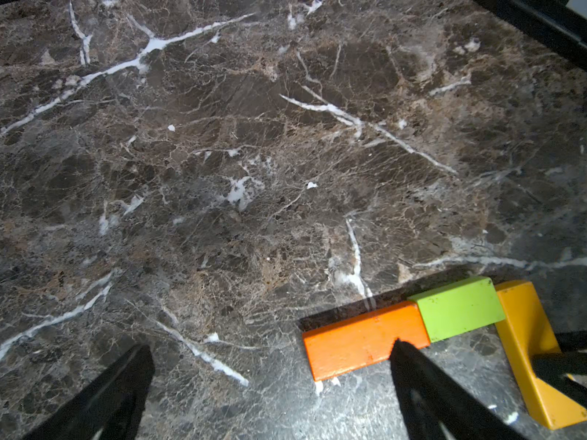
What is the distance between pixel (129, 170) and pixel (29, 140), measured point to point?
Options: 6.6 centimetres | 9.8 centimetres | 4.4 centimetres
9.8 centimetres
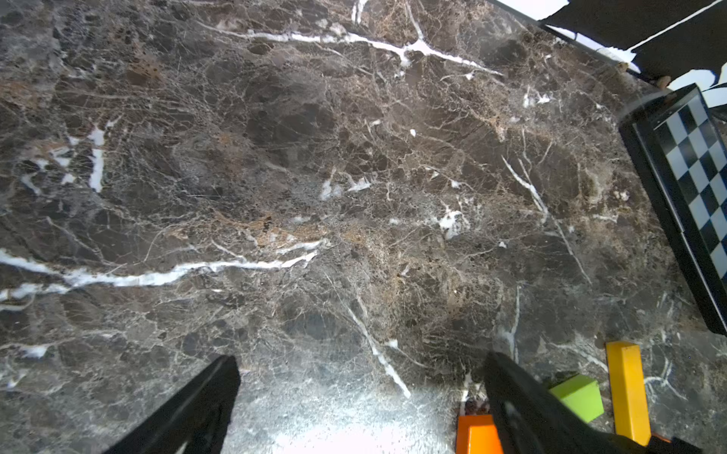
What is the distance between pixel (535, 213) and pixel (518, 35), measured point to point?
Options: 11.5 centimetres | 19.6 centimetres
19.6 centimetres
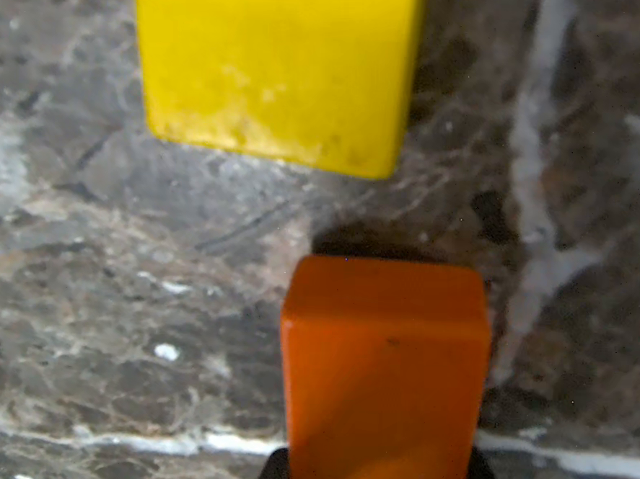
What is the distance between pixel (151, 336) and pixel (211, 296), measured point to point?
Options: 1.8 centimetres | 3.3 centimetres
1.8 centimetres
